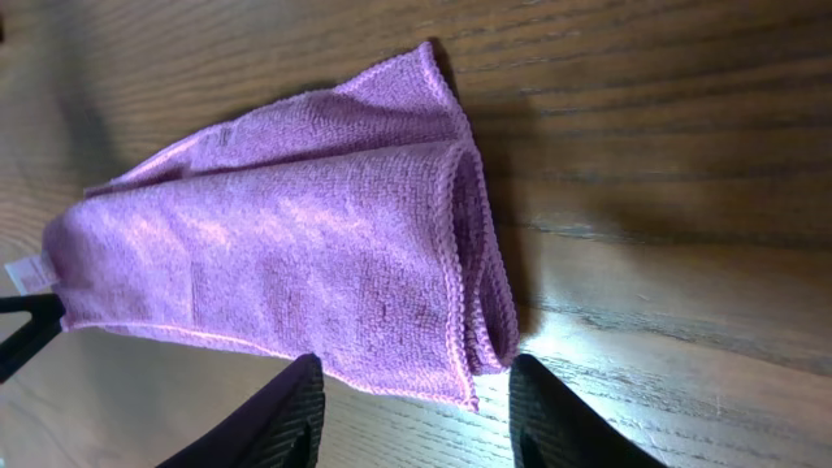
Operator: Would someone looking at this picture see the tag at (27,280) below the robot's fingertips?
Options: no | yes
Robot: no
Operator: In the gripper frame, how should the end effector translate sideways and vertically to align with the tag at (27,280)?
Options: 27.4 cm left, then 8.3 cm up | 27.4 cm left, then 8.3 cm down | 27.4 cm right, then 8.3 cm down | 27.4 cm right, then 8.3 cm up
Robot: 27.4 cm left, then 8.3 cm down
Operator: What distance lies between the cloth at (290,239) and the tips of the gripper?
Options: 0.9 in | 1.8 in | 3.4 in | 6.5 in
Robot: 3.4 in
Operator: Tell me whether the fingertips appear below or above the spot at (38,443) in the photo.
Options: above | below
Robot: above
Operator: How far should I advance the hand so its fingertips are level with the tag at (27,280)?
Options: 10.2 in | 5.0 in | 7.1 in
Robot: 7.1 in
